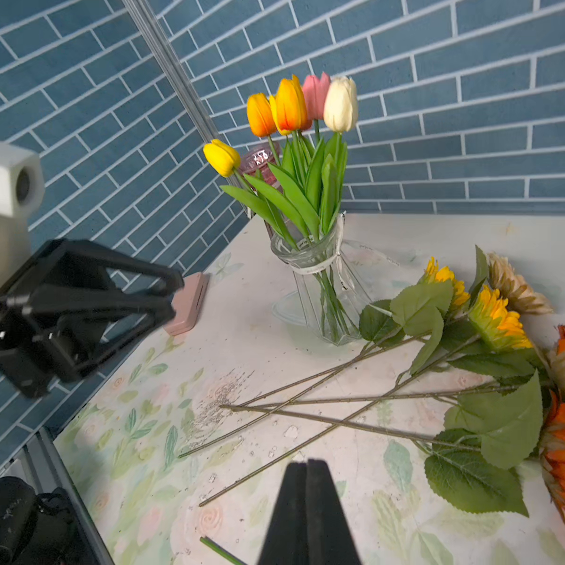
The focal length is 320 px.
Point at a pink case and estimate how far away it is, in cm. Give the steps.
Pixel: (196, 281)
Opposite edges: (177, 335), (196, 273)
Span in pixels = sqrt((196 - 177)^2 + (335 - 273)^2) = 65 px
Actual span ≈ 15.2 cm
Distance from the camera = focal length * actual span / span in pixels = 320 * 15.2 / 65 = 74.8 cm
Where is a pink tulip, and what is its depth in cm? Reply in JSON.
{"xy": [315, 87], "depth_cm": 33.2}
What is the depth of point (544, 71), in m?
0.411
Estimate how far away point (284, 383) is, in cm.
49.8
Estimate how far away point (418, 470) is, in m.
0.353
